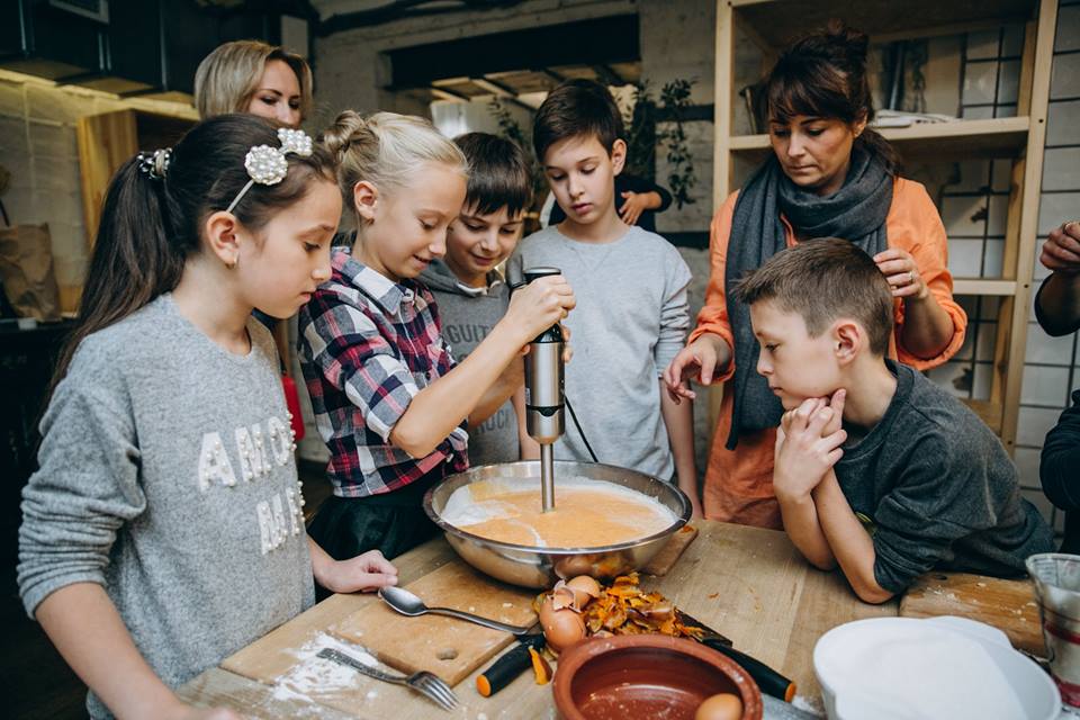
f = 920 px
As the crow flies, the metal spoon at [421, 609] to the fork at [412, 681] is one hundred fifty-nine millimetres.
Depth comparison of the immersion blender at [543, 392] and the fork: the farther is the immersion blender.
The distance between the lens and the metal spoon is one thousand one hundred sixty-eight millimetres.
Between the grey scarf and the stainless steel mixing bowl at [555, 559], the greater distance from the camera belongs to the grey scarf.
Of the spot at [631, 412] and the spot at [158, 437], the one sitting further away is the spot at [631, 412].
Looking through the camera, the spot at [789, 307] is about one thousand three hundred sixty-three millimetres away.
distance from the stainless steel mixing bowl at [555, 559] to the immersion blender at [543, 392] is roughly two hundred thirty-two millimetres
